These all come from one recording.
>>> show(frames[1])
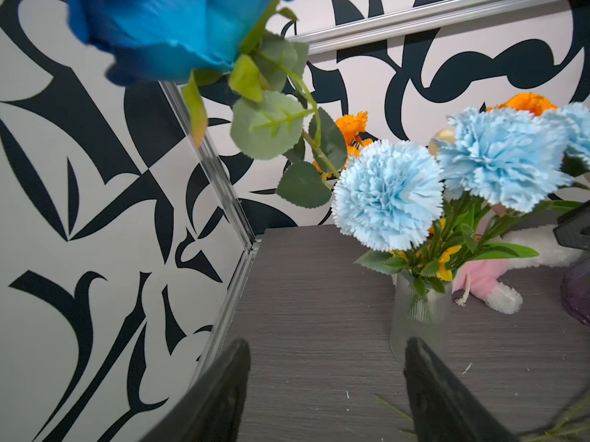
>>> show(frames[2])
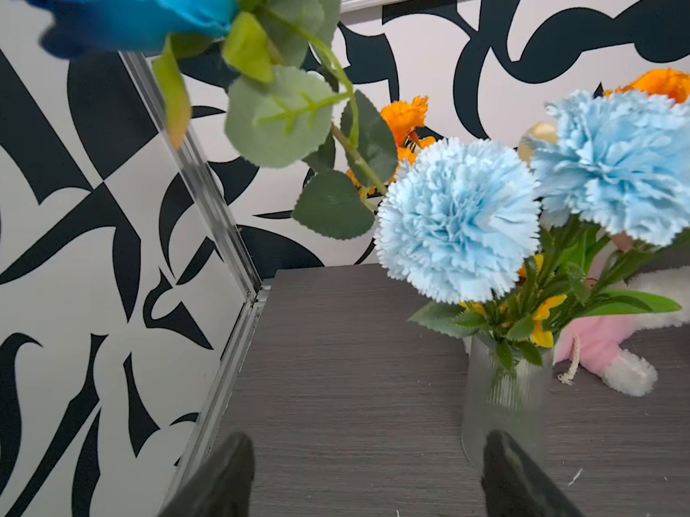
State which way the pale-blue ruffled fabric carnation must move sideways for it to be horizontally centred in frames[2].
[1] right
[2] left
2
